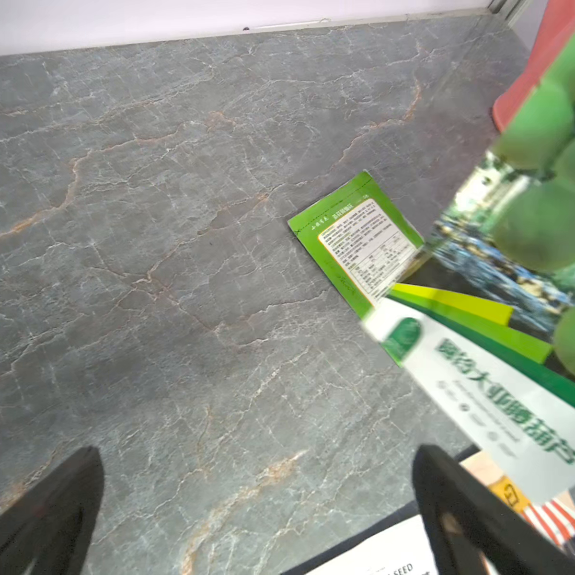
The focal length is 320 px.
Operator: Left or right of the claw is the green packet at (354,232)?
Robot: right
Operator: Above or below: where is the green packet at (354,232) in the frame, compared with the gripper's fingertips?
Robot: above
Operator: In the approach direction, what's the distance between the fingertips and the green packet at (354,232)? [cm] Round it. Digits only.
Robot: 22
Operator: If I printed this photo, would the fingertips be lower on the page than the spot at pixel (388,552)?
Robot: no
